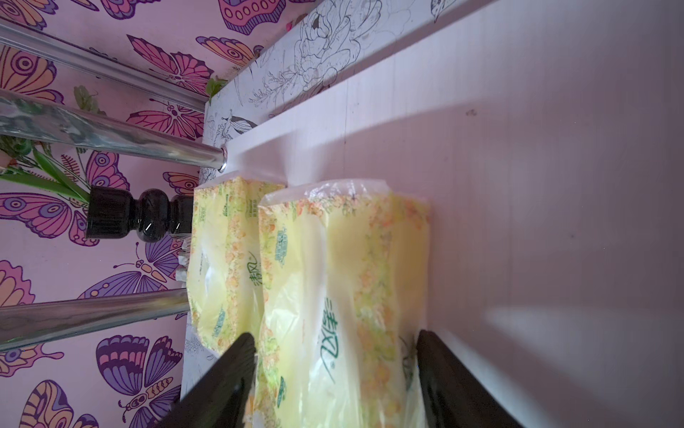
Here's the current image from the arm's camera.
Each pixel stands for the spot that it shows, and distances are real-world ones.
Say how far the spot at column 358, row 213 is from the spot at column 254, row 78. Best guess: 41.6 cm.
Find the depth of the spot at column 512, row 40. Maybe 9.5 cm.
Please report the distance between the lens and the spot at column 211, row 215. 19.5 cm.
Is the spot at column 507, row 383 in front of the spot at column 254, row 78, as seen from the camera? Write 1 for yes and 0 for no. 1
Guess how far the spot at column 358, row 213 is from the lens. That's 8.5 cm.
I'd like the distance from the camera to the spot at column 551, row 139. It's 8.4 cm away.
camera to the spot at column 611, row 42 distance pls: 7.6 cm.
